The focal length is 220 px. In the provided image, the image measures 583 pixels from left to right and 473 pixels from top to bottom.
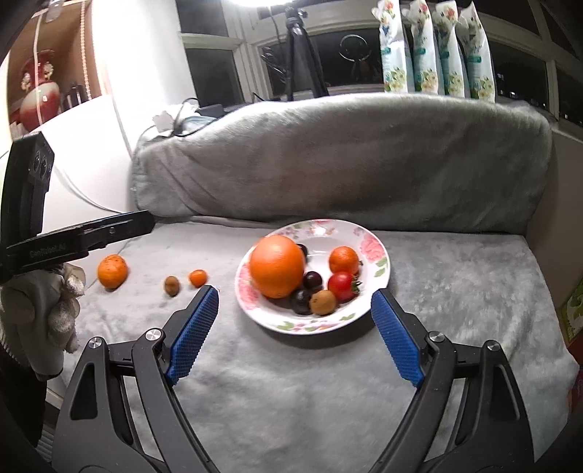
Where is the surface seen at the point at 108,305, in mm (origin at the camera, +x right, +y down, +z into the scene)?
(-337, 139, 289)

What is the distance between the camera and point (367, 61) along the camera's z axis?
2.969ft

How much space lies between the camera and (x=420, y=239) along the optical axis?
0.922 ft

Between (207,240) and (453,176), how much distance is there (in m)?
0.415

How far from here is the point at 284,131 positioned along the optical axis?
27.8 centimetres

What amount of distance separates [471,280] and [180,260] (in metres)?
0.447

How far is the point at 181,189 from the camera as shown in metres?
0.437

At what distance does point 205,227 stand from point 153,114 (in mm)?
395

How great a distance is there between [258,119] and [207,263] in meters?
0.235

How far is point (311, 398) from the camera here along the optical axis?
0.498ft

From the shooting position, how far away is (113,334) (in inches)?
9.20

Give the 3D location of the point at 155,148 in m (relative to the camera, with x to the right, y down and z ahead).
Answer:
(-0.307, -0.180, 0.409)

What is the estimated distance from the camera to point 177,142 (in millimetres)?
364

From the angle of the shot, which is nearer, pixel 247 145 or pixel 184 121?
pixel 247 145

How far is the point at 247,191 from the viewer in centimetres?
35.7

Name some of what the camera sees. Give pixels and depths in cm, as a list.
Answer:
- small brown fruit (172, 286): 29.0 cm
- floral plate (375, 250): 25.2 cm
- loose mandarin (112, 271): 31.9 cm
- red tomato (341, 287): 22.0 cm
- tripod (302, 54): 30.3 cm
- tiny orange fruit (198, 277): 29.9 cm

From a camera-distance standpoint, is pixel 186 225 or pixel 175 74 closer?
pixel 186 225

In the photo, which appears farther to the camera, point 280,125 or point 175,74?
point 175,74
